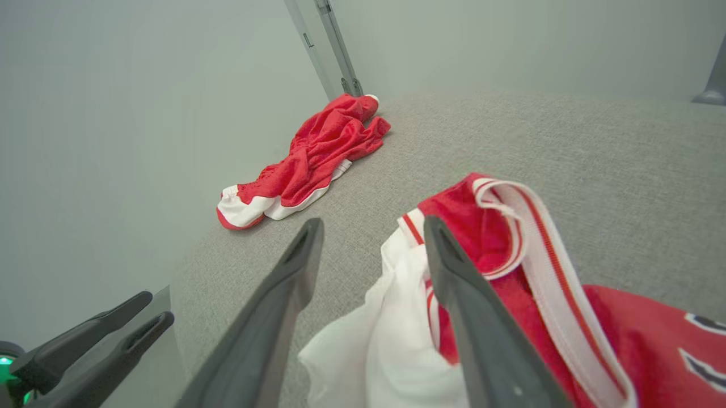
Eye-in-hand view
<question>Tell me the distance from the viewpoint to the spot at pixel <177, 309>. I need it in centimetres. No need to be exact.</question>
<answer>31 centimetres</answer>
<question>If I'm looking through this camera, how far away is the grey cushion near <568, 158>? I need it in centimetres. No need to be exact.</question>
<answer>22 centimetres</answer>
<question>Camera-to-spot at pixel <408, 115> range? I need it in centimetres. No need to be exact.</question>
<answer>40 centimetres</answer>
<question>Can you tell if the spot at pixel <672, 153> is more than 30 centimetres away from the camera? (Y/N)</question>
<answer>N</answer>
